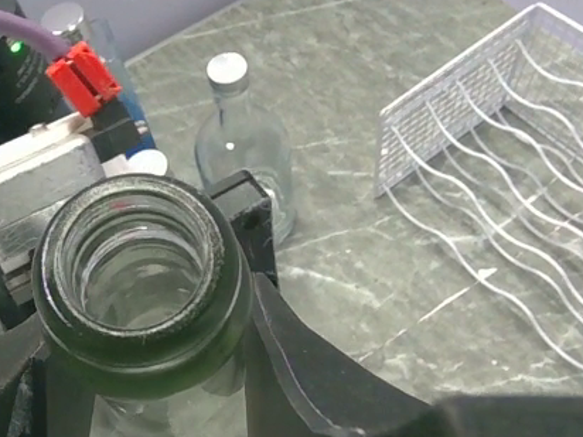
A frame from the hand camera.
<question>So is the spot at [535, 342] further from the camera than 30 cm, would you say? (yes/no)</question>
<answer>yes</answer>
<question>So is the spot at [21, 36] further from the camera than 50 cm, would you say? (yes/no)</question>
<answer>no</answer>
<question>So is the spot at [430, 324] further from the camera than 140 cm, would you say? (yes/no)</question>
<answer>no</answer>
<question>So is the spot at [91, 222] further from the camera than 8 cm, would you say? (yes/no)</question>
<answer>yes</answer>
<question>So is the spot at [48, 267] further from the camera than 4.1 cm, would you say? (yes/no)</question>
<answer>yes</answer>
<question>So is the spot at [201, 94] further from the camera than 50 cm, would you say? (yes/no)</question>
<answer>yes</answer>
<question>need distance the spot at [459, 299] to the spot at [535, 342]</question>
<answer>approx. 7.6 cm</answer>
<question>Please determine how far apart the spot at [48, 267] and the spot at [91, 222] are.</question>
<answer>approx. 1.0 cm</answer>
